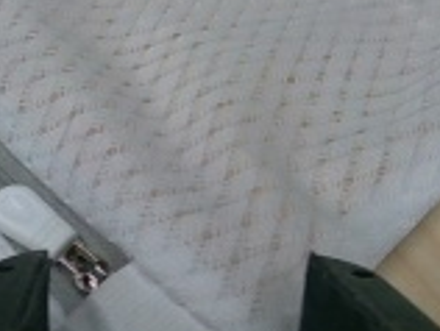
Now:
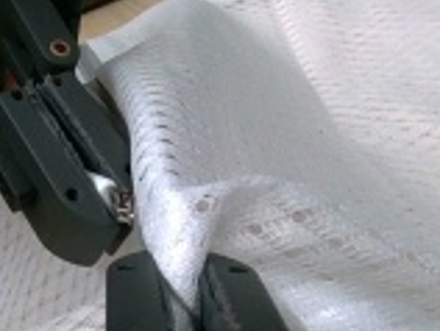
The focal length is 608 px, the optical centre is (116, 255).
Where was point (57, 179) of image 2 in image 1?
moved
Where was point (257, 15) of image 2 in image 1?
out of view
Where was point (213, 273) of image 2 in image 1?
on the gripper
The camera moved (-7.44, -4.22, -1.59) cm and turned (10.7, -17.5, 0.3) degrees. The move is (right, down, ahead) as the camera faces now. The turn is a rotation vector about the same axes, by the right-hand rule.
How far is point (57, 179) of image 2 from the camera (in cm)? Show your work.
Match in image 1: it moved, so can't triangulate
Estimated depth ≈ 13.1 cm
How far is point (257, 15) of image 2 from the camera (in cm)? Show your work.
Match in image 1: out of view, so can't triangulate
Estimated depth ≈ 30.1 cm
